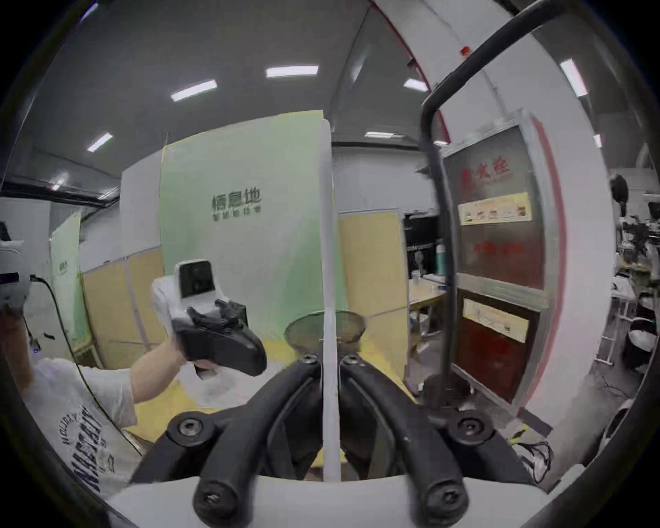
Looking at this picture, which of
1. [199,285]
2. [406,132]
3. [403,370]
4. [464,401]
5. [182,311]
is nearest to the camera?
[182,311]

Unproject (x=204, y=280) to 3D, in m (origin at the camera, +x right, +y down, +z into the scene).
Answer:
(-0.184, 0.023, 0.248)

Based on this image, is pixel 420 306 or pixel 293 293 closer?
pixel 293 293

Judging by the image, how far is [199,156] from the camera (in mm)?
964

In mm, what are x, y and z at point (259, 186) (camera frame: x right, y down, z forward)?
(-412, -453, 1038)

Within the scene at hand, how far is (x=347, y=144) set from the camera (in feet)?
17.583

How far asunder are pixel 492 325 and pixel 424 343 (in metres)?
1.258

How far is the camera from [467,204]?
0.863 m

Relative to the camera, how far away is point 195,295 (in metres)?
0.225

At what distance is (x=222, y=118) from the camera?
143.26 inches

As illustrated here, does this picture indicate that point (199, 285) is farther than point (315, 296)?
No

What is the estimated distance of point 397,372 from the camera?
1308 millimetres

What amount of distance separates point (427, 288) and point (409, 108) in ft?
17.737

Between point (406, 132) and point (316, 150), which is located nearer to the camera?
point (316, 150)

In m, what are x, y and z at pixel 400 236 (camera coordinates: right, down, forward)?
(0.464, -0.182, 1.224)

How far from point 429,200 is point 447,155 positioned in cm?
543.5

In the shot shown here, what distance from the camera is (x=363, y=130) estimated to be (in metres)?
5.040

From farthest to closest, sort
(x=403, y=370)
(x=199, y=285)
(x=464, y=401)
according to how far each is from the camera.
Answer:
(x=403, y=370)
(x=464, y=401)
(x=199, y=285)

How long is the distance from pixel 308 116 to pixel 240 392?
156.2cm

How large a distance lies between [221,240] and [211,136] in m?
0.727

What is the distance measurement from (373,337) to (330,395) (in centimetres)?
127.5

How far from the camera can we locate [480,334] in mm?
878

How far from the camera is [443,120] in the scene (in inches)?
39.54
